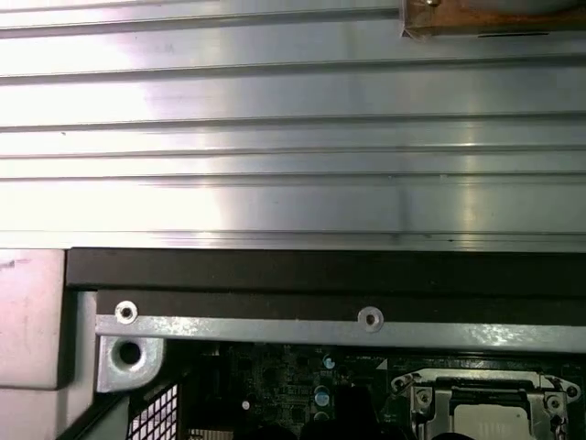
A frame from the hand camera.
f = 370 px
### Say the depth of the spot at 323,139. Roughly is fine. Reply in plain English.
Roughly 26 cm from the viewpoint.

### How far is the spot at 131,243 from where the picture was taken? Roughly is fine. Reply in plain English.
That's 27 cm.

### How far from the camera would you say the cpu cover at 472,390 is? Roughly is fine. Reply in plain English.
Around 20 cm.

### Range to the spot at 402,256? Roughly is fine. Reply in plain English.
Close to 7 cm.

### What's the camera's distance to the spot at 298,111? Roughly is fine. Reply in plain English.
26 cm or so.

